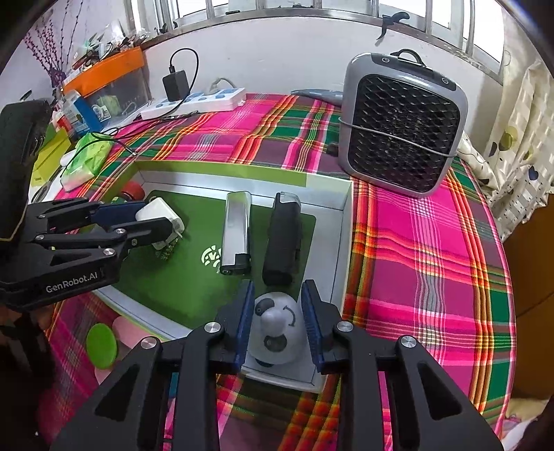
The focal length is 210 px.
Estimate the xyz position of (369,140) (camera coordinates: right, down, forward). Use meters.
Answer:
(0.083, -0.081, 0.162)

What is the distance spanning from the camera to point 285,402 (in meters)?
0.099

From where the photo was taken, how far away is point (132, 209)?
0.161 meters

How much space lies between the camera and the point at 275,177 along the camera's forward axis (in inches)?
6.84

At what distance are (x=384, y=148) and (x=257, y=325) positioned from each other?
17.3cm

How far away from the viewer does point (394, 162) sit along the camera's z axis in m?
0.163

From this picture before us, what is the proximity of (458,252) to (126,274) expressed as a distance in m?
0.311

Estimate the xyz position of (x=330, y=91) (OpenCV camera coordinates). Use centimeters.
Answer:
(10.2, -26.4, 32.6)

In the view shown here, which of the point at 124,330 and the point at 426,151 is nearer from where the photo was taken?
the point at 124,330

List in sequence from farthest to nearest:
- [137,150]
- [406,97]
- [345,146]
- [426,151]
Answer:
[137,150] > [345,146] > [426,151] > [406,97]

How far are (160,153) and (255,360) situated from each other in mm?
297

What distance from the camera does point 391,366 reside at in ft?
0.200

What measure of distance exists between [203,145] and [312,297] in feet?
0.829

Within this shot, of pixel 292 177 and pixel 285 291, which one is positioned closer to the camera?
pixel 285 291

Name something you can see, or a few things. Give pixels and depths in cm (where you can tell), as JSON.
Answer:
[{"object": "black case", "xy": [282, 239], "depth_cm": 13.7}, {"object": "green-lined box", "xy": [221, 180], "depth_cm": 19.3}, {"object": "white charger block", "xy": [155, 211], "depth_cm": 16.6}, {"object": "green tissue pack", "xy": [86, 160]}, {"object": "silver case", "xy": [237, 228], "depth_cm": 16.3}, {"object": "grey fan heater", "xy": [401, 125], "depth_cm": 13.7}]

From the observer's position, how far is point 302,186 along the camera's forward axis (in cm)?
17.3

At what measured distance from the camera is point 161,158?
259 millimetres

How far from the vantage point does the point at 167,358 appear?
62mm
